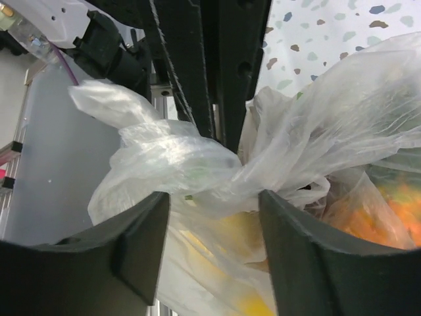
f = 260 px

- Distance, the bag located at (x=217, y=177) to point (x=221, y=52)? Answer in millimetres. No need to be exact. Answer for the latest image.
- 64 mm
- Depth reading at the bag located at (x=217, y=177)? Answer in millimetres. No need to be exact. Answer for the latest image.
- 139 mm
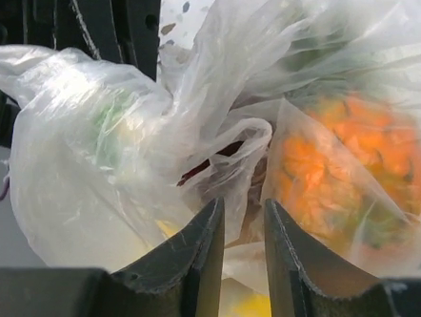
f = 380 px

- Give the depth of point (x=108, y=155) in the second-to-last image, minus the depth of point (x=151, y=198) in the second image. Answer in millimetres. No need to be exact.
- 332 mm
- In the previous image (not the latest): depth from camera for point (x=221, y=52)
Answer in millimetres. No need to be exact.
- 128 mm
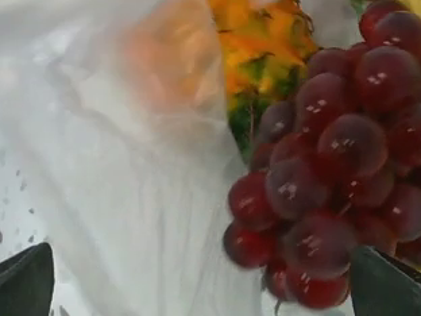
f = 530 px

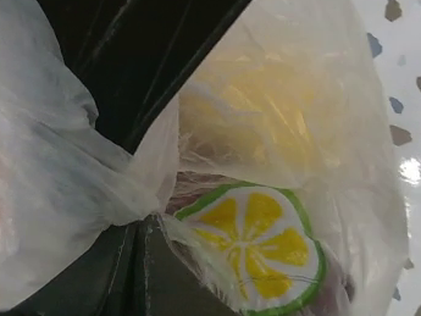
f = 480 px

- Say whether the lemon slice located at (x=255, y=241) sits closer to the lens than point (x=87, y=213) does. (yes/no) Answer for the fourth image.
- no
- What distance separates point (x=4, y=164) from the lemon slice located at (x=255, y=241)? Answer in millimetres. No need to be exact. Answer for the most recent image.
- 111 mm
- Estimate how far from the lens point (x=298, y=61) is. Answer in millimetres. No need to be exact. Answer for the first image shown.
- 340 mm
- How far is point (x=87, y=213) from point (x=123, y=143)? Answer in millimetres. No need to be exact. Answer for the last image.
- 18 mm
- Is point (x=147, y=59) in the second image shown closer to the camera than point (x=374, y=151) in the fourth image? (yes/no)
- yes
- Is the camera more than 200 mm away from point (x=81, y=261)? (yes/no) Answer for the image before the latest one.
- yes
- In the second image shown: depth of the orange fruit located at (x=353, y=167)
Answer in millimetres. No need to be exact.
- 182 mm
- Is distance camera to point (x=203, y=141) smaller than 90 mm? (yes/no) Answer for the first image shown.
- no
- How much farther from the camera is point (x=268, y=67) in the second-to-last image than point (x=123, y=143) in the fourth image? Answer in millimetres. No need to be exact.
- 131 mm
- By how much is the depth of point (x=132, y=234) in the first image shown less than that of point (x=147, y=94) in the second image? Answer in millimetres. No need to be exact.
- 71 mm
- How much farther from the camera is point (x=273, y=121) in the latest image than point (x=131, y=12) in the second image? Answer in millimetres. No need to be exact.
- 56 mm
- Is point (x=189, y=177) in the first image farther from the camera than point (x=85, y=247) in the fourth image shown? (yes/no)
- yes
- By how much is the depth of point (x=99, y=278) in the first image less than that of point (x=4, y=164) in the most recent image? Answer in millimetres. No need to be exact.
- 32 mm
